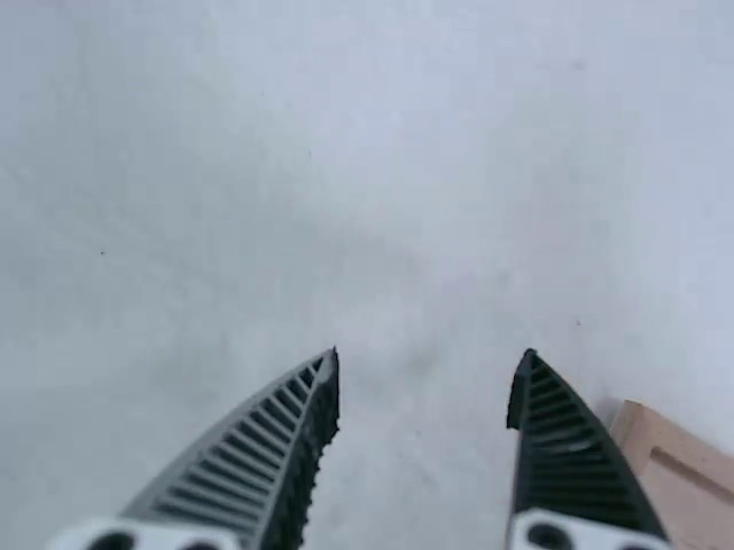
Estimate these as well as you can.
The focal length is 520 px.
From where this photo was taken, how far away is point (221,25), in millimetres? 143 millimeters
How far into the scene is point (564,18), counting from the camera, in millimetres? 160 millimeters
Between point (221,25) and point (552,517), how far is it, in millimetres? 138 millimeters
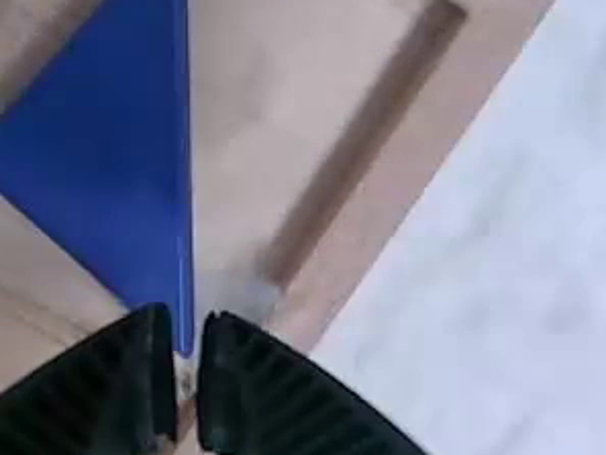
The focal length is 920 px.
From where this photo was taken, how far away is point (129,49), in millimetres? 146 millimeters
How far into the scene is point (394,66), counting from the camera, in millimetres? 155 millimeters
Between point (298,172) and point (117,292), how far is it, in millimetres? 39 millimeters
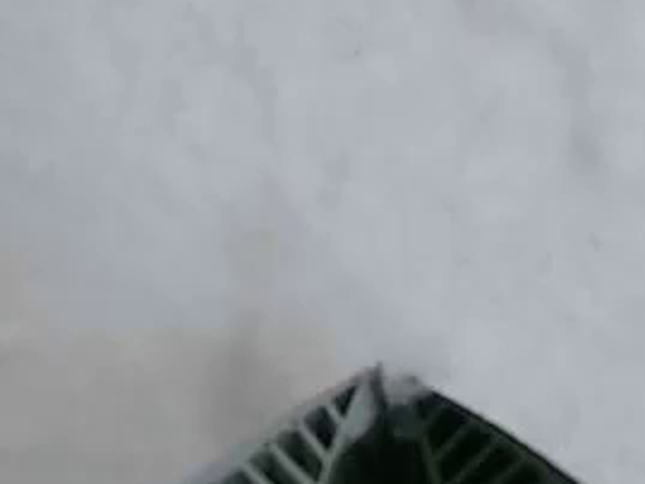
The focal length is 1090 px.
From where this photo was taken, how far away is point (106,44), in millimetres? 141 millimeters
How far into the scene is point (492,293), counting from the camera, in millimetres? 132 millimeters
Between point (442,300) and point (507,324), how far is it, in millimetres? 8 millimeters
